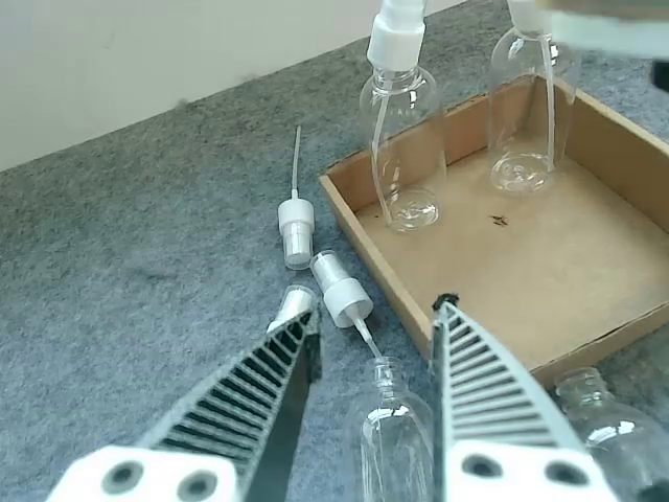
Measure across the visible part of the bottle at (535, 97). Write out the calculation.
True size ≈ 4.2 cm
Edges: (490, 93), (573, 102)
Size in the image = sqrt((573 - 490)^2 + (102 - 93)^2) = 83 px
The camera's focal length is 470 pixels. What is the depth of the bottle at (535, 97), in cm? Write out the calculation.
Distance from the camera = focal length * true size / size in the image = 470 * 4.2 / 83 = 23.8 cm
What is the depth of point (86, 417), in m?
0.259
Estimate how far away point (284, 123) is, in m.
0.379
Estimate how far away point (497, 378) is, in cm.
10.4
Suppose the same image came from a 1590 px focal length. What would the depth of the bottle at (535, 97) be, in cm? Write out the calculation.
Distance from the camera = focal length * true size / size in the image = 1590 * 4.2 / 83 = 80.5 cm
